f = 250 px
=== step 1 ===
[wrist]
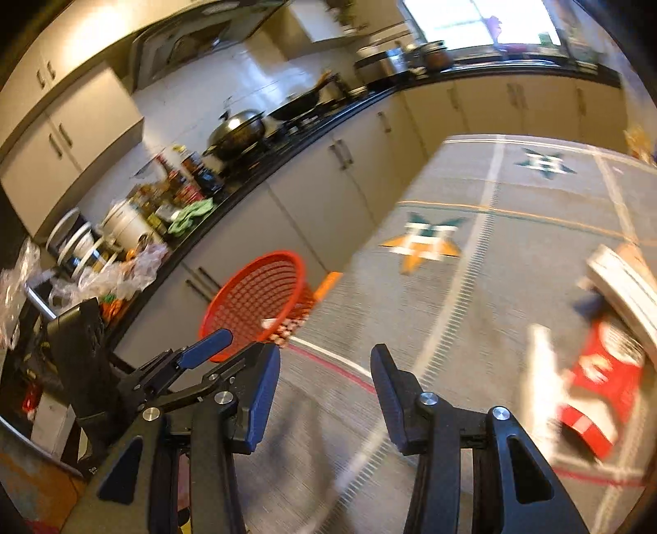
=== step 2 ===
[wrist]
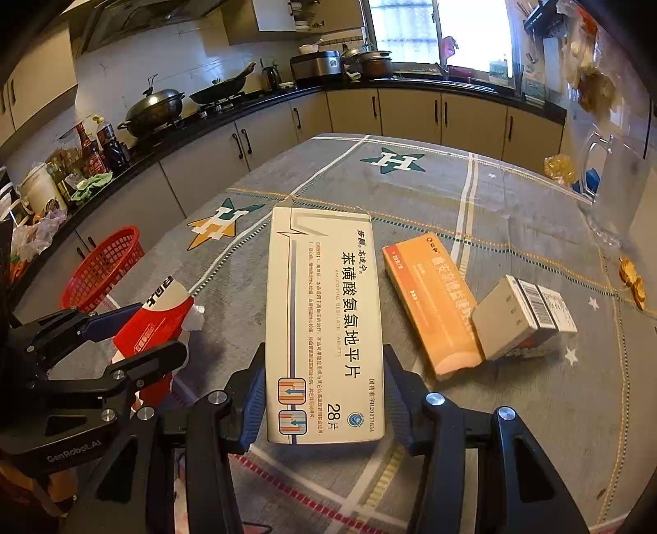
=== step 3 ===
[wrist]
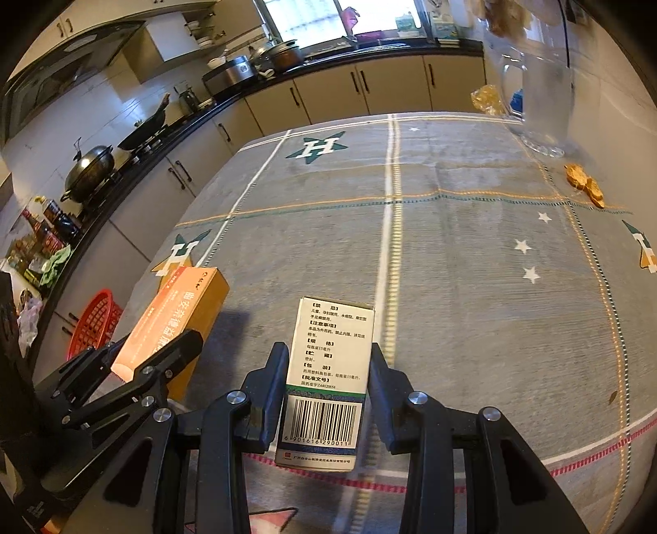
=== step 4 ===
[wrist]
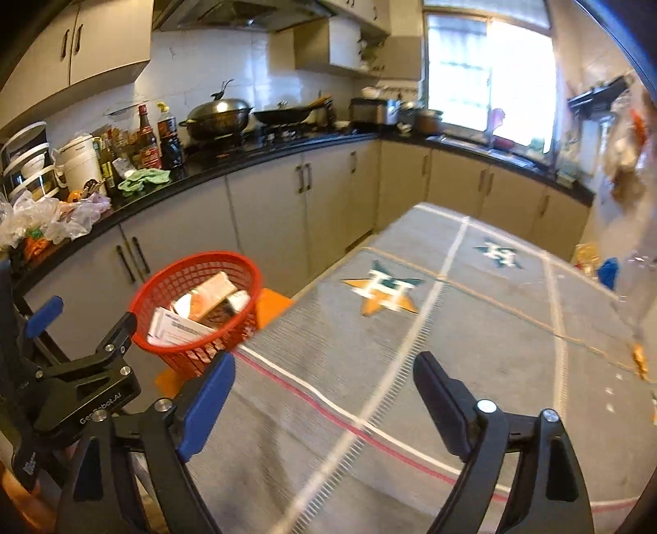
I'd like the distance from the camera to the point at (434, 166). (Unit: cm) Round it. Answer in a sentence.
The camera is 132cm from the point at (434, 166).
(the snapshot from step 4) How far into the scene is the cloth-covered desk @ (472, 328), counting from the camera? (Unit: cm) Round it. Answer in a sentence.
The camera is 26cm from the cloth-covered desk @ (472, 328).
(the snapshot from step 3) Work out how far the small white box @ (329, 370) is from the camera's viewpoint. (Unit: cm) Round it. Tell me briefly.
Roughly 10cm.
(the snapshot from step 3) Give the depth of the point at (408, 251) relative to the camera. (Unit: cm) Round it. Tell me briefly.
Close to 20cm.
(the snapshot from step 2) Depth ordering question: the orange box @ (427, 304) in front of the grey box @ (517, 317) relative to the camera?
No
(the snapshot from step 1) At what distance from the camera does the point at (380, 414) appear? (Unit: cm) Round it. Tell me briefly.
Depth: 17cm.
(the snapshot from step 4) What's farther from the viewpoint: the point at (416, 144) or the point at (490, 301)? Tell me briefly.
The point at (416, 144), by depth.
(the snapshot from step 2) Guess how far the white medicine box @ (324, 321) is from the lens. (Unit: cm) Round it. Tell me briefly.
11cm from the camera.
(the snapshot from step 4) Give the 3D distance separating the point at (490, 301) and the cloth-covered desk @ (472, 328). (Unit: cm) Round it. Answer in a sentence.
It comes to 7cm.
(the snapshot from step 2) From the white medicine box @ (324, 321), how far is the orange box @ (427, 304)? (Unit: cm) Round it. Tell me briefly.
Best guess: 8cm.
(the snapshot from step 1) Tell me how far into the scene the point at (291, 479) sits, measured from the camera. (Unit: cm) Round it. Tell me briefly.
Roughly 16cm from the viewpoint.
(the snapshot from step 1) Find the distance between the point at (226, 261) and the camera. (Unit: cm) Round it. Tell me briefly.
About 80cm.
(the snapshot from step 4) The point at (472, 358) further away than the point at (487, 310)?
No
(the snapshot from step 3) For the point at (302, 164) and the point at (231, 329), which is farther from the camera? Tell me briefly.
Farther: the point at (302, 164)
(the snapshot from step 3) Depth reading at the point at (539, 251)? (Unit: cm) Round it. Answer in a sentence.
I'd estimate 16cm.
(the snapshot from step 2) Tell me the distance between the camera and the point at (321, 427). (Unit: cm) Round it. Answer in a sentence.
It's 9cm away.
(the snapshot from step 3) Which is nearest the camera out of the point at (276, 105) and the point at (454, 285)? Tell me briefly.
The point at (454, 285), it seems.
